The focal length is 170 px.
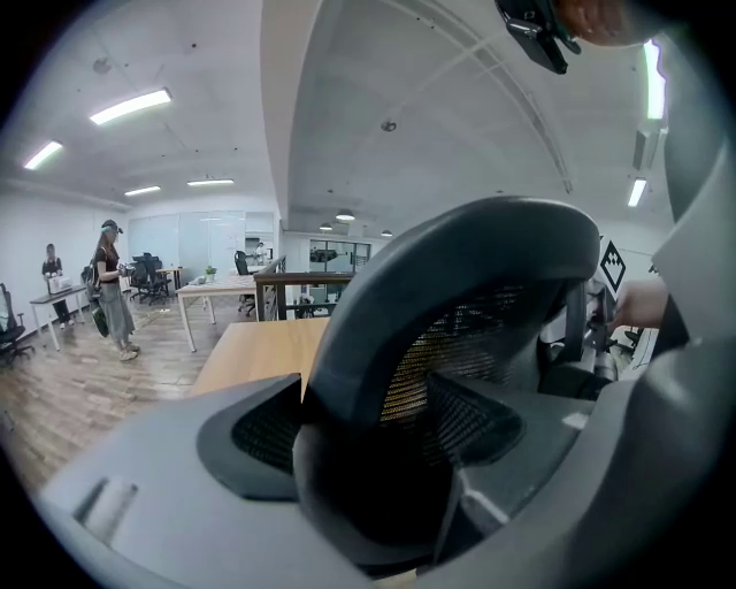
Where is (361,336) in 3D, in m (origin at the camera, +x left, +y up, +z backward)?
(0.004, -0.024, -0.094)

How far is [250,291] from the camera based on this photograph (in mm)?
1792

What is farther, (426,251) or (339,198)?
(339,198)

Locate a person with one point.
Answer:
(112, 288)

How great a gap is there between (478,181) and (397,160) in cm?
225.3

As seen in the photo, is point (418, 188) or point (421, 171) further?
point (418, 188)

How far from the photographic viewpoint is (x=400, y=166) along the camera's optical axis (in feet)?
11.576

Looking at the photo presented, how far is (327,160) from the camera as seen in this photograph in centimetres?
329.0

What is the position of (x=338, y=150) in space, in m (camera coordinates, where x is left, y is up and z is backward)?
(0.608, 2.930, -2.947)

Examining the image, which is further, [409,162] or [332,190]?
[332,190]

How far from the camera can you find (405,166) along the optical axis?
3505 mm

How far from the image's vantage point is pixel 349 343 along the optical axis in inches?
3.75

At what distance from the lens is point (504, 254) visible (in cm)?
8.5

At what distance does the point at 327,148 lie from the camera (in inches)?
113.46

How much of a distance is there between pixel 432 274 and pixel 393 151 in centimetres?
412.5

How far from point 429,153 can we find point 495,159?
142.1 centimetres

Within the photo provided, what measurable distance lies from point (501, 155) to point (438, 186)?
2020mm

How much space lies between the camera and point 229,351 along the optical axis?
24.41 inches
